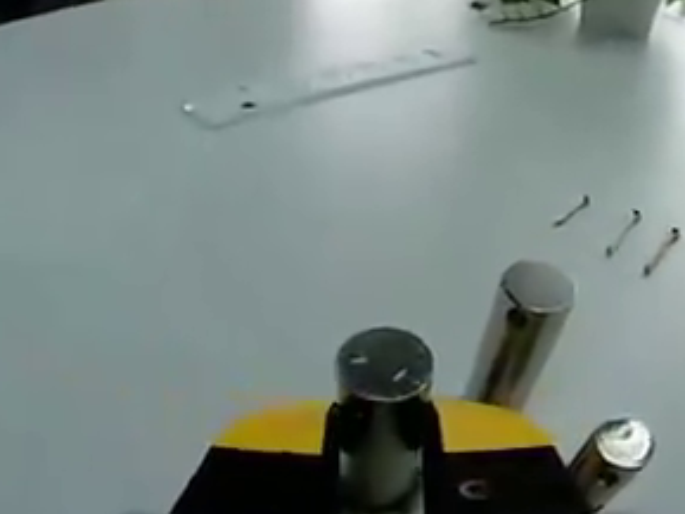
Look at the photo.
What is the depth value of the spot at pixel x=181, y=252? Use cm.
22.2

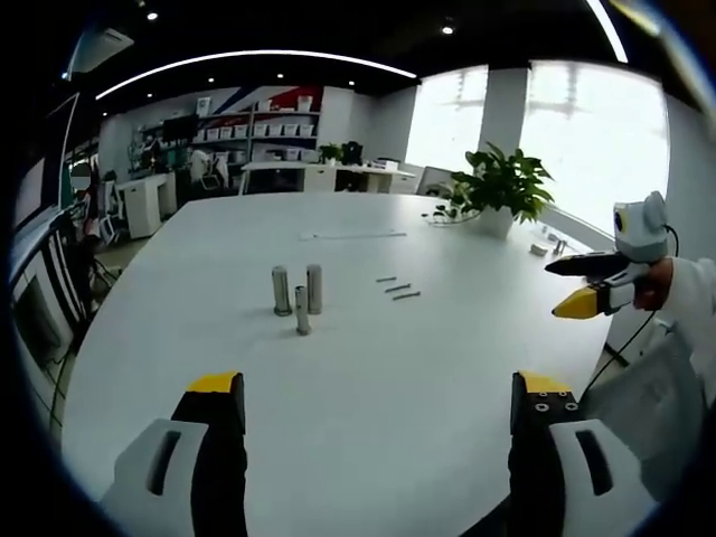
What is the depth value of the spot at pixel x=443, y=120? Use cm.
314.1

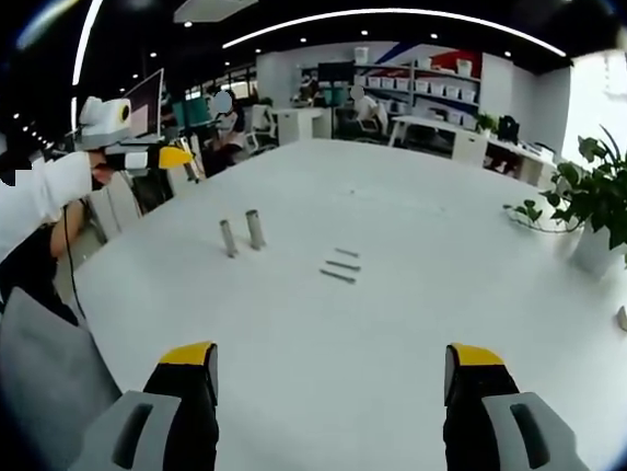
What is the depth value of the spot at pixel x=451, y=301? Use cm.
26.4

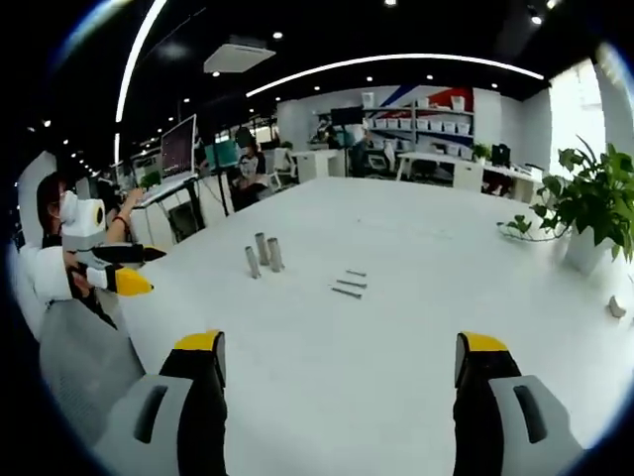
What is the depth value of the spot at pixel x=391, y=392? Use cm.
17.7

